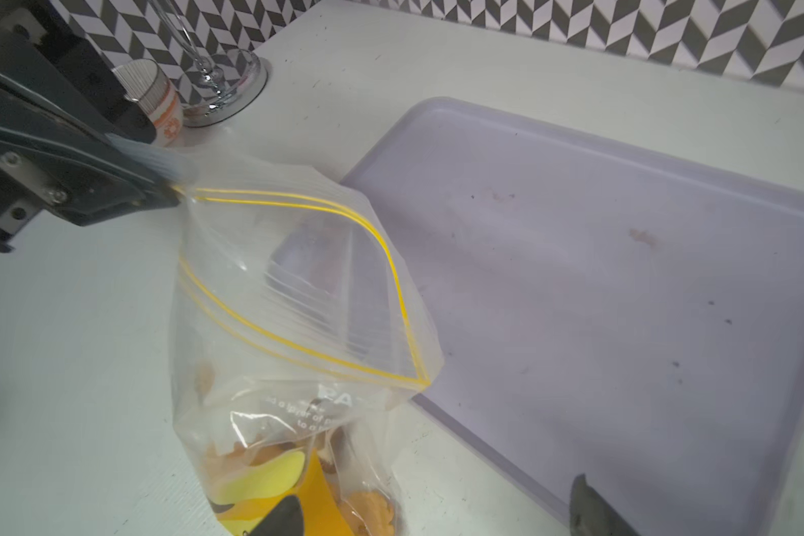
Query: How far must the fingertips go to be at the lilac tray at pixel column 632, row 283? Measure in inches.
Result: 9.5 inches in a straight line.
